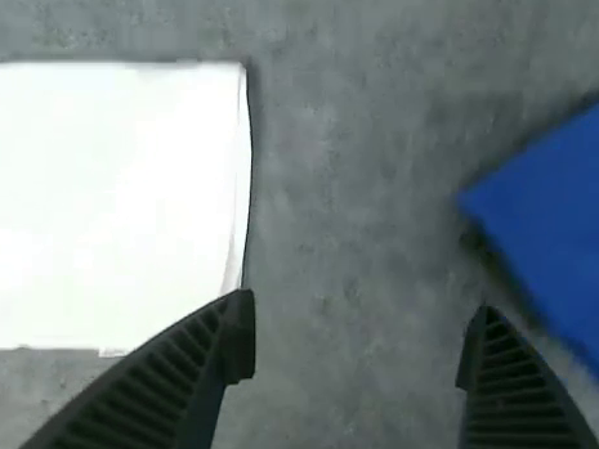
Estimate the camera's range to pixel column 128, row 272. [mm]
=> about 277 millimetres
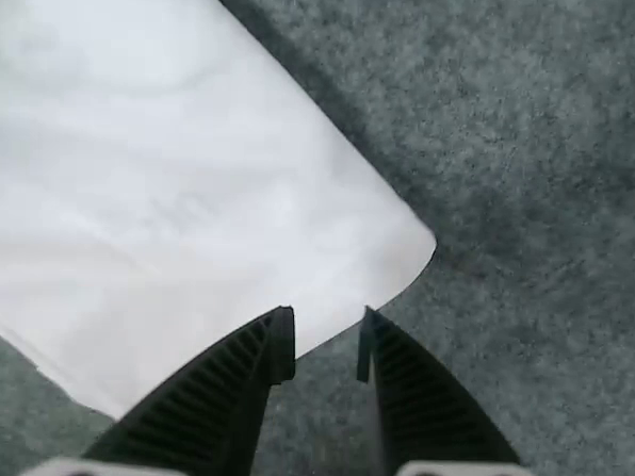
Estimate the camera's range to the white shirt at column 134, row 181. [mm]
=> about 169 millimetres
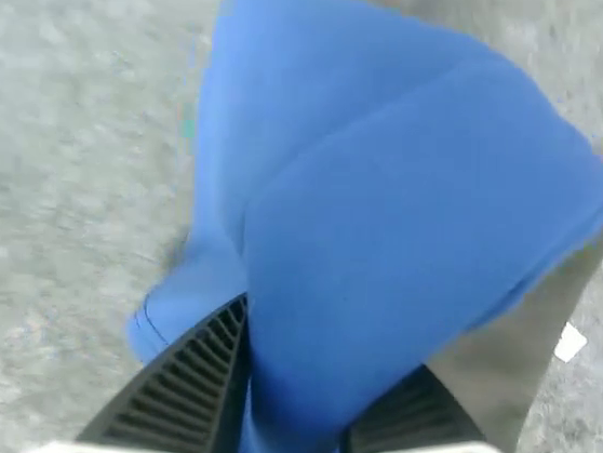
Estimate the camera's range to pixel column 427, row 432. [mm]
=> about 82 millimetres
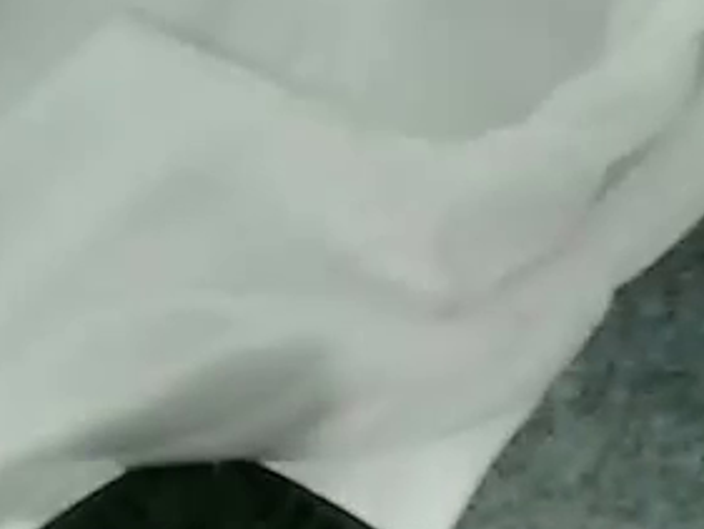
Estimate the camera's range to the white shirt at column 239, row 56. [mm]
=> about 138 millimetres
